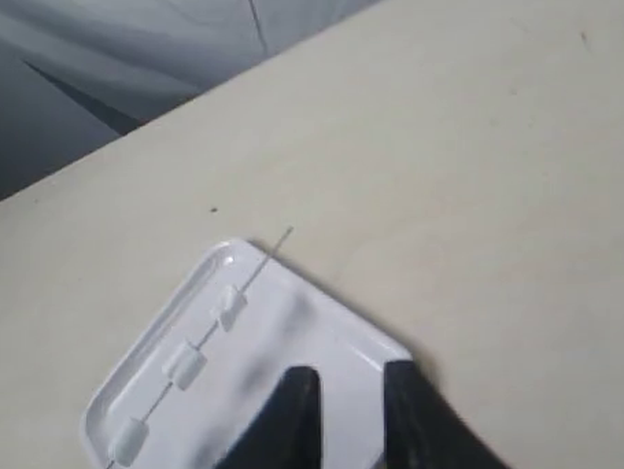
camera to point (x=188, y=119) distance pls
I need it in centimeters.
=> Around 74.8 cm.
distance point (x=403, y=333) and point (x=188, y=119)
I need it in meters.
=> Roughly 0.441 m in a straight line.
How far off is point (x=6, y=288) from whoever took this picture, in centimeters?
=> That's 79.8 cm.
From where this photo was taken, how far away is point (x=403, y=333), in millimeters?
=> Its depth is about 395 mm.
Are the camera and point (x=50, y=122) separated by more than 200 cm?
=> No.
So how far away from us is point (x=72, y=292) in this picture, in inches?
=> 27.2 in, roughly.
